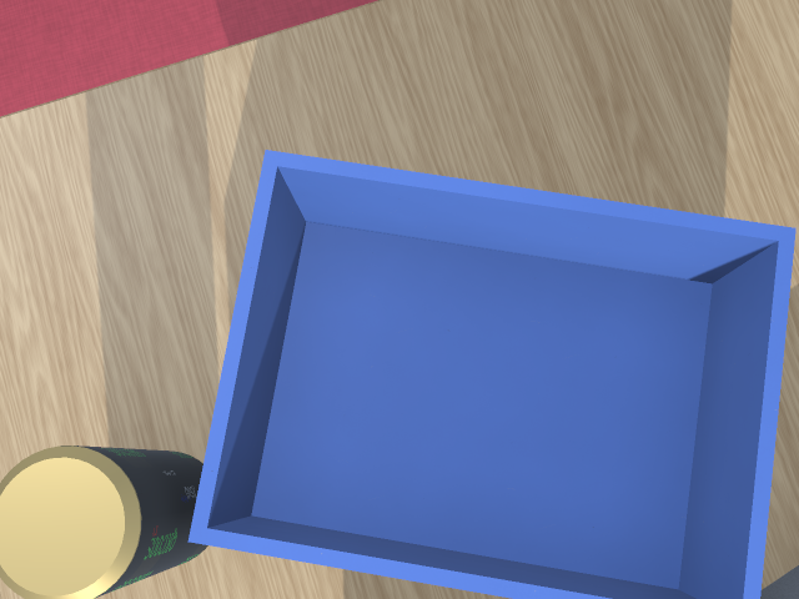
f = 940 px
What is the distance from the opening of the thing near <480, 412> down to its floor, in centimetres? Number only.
8.7
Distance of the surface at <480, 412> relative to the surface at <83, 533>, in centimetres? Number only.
19.4
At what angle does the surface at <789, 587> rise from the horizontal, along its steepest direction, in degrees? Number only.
90
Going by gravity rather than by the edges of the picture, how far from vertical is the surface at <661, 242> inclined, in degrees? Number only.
0
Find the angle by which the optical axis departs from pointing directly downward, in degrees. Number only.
10
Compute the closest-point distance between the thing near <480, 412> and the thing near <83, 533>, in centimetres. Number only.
0.8
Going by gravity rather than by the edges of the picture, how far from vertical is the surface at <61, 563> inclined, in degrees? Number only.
90
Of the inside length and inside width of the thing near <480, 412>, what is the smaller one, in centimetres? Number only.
14.2
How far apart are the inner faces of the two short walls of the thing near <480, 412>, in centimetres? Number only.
19.8
